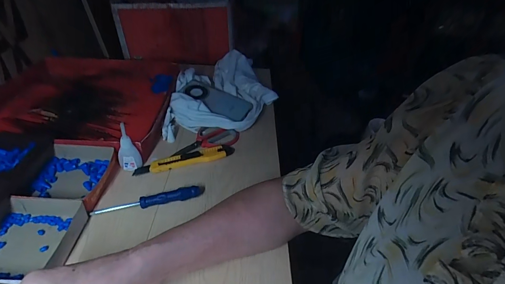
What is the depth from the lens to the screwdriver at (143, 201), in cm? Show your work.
Edges: (90, 212), (204, 189)
Physical size across the view ≈ 17.5 cm
Size in pixels = √((204 − 90)² + (212 − 189)²) = 116 px
Focal length ≈ 290 px
Distance from the camera = focal length × physical size ÷ size in pixels = 290 × 17.5 ÷ 116 = 43.8 cm
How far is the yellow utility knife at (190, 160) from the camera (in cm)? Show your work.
Edges: (134, 170), (234, 149)
Physical size across the view ≈ 18.6 cm
Size in pixels = √((234 − 134)² + (170 − 149)²) = 102 px
Distance from the camera = focal length × physical size ÷ size in pixels = 290 × 18.6 ÷ 102 = 52.9 cm
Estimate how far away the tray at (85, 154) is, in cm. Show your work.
Edges: (87, 140), (87, 211)
Physical size across the view ≈ 11.3 cm
Size in pixels = 211 − 140 = 71 px
Distance from the camera = focal length × physical size ÷ size in pixels = 290 × 11.3 ÷ 71 = 46.2 cm
